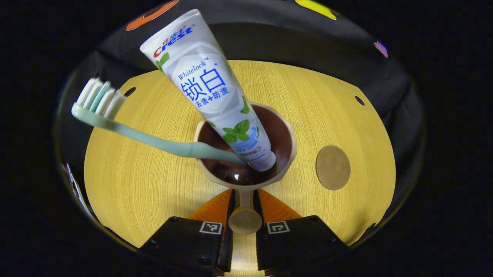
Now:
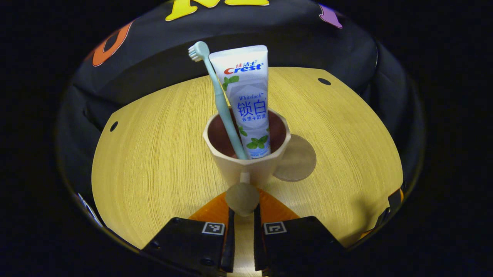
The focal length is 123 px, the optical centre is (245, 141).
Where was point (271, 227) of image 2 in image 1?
on the gripper
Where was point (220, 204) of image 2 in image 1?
on the gripper
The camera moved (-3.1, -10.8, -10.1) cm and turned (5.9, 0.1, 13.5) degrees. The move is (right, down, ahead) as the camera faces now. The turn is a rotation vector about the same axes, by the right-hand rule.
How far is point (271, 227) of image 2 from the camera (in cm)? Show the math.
In image 1: it moves with the camera, so can't triangulate
Depth ≈ 5.8 cm
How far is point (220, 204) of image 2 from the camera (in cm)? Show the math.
In image 1: it moves with the camera, so can't triangulate
Depth ≈ 9.5 cm
